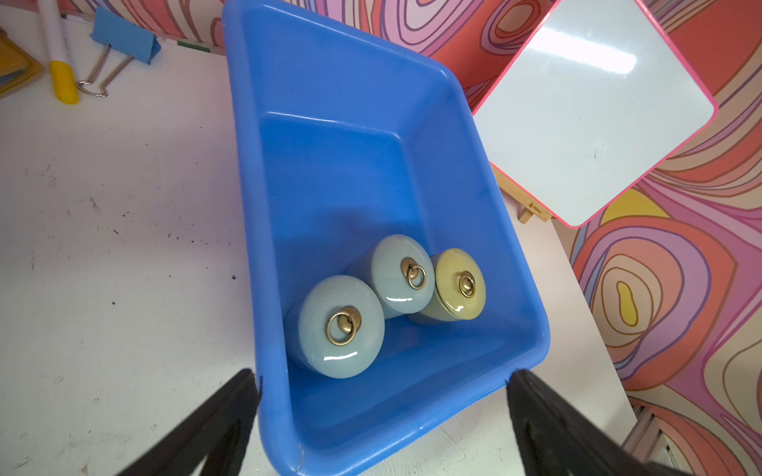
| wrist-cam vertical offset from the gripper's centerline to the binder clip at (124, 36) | 13.8 centimeters up. |
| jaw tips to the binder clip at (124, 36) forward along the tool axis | 29.1 centimeters. |
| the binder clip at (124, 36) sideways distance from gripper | 28.5 centimeters left. |
